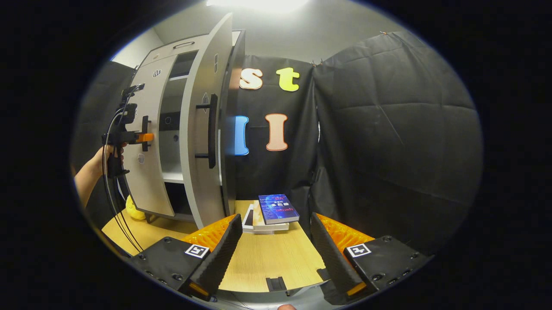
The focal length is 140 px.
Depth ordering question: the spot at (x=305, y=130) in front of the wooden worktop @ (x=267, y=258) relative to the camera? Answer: no
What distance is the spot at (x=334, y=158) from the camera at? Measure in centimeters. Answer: Close to 87.6cm.
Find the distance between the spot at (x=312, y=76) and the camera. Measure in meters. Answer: Maybe 1.047m.
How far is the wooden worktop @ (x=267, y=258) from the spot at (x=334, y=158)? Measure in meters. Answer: Straight line: 0.774m.
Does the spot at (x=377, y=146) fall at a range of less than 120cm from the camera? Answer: yes
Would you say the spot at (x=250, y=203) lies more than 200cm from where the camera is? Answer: no
